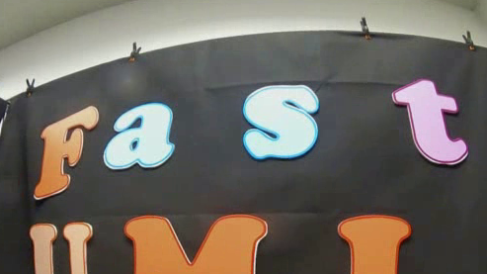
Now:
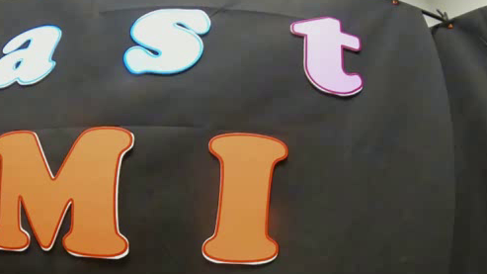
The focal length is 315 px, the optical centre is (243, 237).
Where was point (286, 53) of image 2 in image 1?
[394, 126]
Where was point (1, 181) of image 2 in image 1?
[136, 263]
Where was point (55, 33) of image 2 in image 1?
[165, 112]
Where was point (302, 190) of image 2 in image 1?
[425, 263]
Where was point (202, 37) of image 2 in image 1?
[313, 116]
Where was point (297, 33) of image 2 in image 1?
[399, 102]
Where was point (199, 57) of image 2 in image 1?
[315, 139]
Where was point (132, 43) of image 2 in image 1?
[248, 125]
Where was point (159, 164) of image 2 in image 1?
[292, 250]
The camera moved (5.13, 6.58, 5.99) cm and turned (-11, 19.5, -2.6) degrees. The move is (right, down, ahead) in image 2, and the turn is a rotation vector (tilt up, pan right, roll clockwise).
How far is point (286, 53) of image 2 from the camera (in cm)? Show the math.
Match in image 1: (394, 126)
Lens distortion: too large to triangulate
Depth by eye ≈ 62.6 cm
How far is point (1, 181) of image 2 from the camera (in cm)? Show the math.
Match in image 1: (136, 263)
Lens distortion: too large to triangulate
Depth by eye ≈ 56.6 cm
